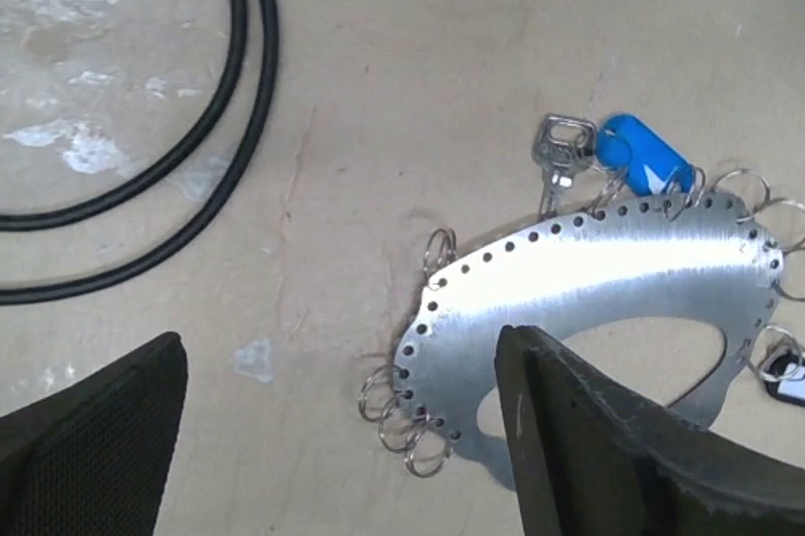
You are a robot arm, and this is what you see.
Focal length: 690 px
Say the blue tag at (636, 153) is blown leftward. Does it drift toward the edge or the middle of the image? The middle
In photo terms, if a rope tied to the blue tag at (636, 153) is pulled rightwards, does the blue tag at (636, 153) move toward the centre or away from the centre? Away from the centre
